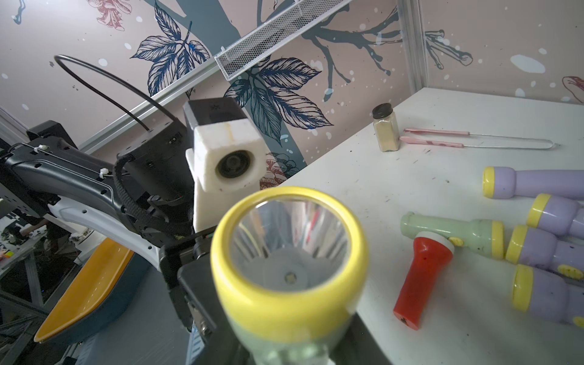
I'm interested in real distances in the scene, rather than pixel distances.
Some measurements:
Q1. Give me the direct distance from point 429,224 to point 442,82.
A1. I get 21.1 inches.

Q2. point 488,208 further from lens than point 456,128
Yes or no?
A2. No.

Q3. depth of point 438,209
A3. It's about 14.0 inches away.

Q4. Report the depth value at point 429,224.
A4. The camera is 12.2 inches from point 429,224.

Q5. Checking: how far is point 106,219 from my camera right now?
A5. The camera is 12.5 inches from point 106,219.

Q6. From the camera, how far is point 443,83?
A6. Estimated at 24.6 inches.

